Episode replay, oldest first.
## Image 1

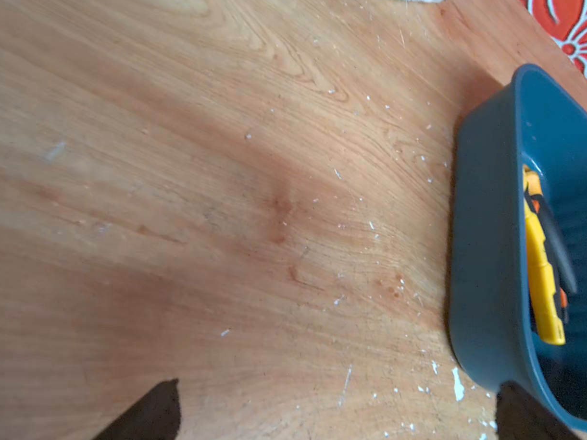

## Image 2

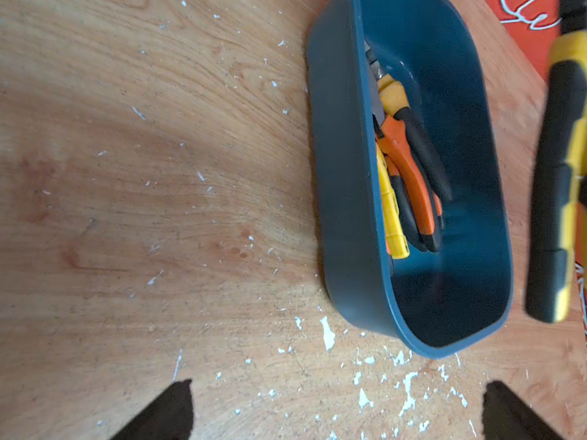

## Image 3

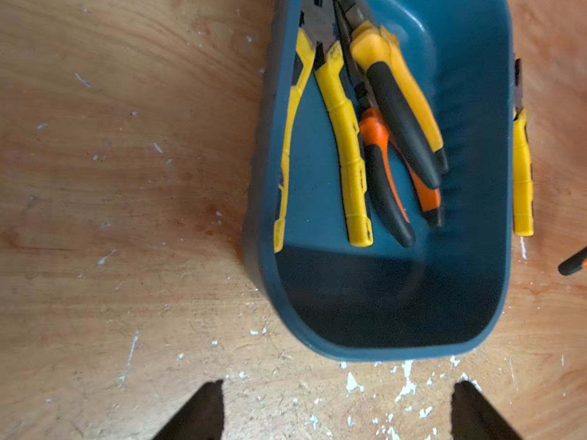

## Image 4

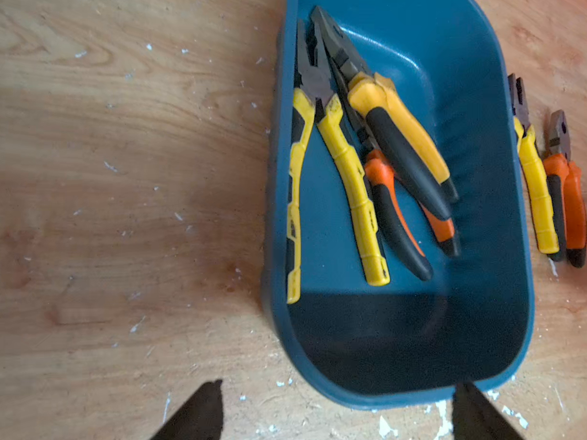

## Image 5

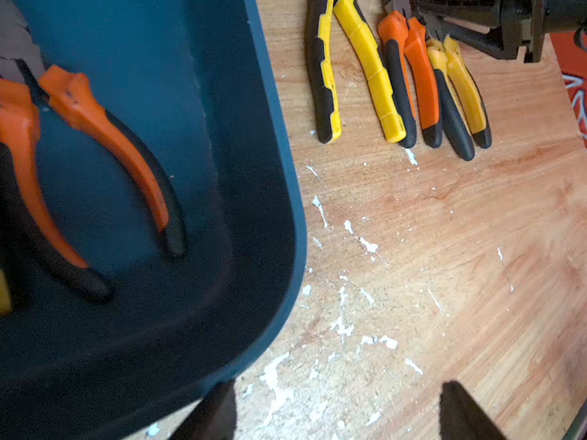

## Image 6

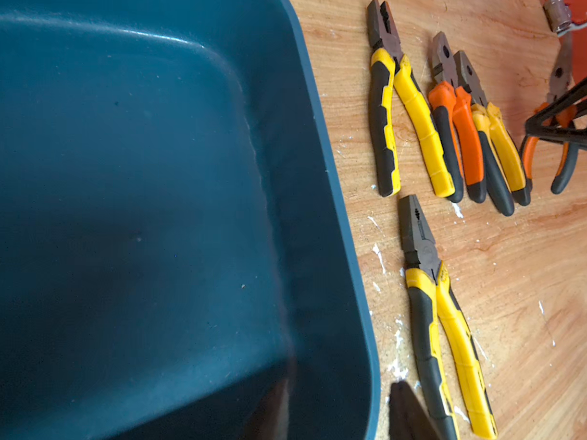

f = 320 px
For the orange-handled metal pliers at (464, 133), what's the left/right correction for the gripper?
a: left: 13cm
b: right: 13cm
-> b: right: 13cm
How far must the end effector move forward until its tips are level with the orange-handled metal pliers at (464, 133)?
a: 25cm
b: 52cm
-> a: 25cm
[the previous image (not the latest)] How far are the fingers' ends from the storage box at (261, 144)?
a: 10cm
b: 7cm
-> a: 10cm
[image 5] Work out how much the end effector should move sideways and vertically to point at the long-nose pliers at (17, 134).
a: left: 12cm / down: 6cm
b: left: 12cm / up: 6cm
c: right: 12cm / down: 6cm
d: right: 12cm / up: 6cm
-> b: left: 12cm / up: 6cm
